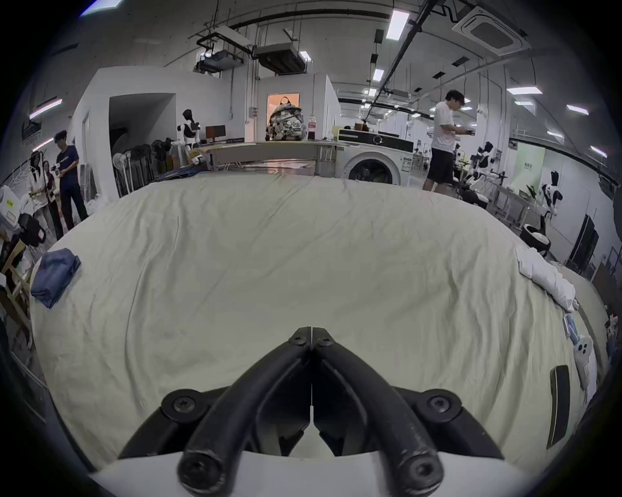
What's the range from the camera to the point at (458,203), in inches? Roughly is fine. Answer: The camera is 29 inches from the point at (458,203).
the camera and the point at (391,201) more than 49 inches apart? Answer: no
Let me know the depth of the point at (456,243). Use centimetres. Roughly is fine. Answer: Somewhere near 37 centimetres.
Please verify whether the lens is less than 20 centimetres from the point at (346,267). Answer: no
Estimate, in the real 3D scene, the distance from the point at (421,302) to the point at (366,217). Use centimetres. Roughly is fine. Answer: Around 27 centimetres, point to point.
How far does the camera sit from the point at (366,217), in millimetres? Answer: Close to 454 millimetres.
